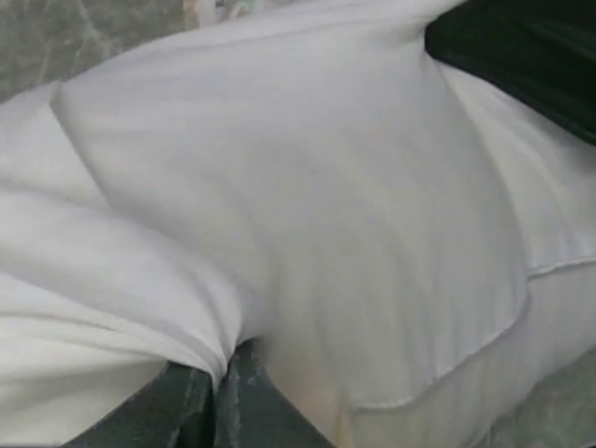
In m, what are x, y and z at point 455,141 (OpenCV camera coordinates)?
(0.055, -0.028, 0.237)

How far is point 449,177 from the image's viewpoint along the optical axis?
0.755ft

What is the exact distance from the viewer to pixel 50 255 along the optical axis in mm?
148

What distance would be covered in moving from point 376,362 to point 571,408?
449 mm

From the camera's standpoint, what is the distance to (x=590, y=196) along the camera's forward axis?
0.827 ft

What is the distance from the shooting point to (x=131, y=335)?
5.46 inches

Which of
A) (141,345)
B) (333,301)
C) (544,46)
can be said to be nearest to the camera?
(141,345)

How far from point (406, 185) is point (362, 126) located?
24 mm

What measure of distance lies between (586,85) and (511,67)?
26 millimetres

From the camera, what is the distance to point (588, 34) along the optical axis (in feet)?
0.716

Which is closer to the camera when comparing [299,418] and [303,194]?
[299,418]

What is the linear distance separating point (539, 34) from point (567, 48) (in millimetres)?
11

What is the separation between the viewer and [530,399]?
1.882 feet

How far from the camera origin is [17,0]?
56.8cm

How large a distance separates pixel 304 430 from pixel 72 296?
7.7 centimetres

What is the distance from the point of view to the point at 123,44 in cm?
58.1

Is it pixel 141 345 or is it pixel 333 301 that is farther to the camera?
pixel 333 301

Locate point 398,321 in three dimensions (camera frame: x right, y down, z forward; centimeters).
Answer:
(3.1, 3.0, 20.8)

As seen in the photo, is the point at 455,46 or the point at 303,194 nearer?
the point at 303,194

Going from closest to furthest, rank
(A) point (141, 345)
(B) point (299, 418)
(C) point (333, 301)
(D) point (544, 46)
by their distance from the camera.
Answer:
(B) point (299, 418)
(A) point (141, 345)
(C) point (333, 301)
(D) point (544, 46)

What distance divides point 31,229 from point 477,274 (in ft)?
0.476

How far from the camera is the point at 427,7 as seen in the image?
9.96 inches

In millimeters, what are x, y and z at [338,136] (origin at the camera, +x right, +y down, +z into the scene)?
(13, -28, 216)
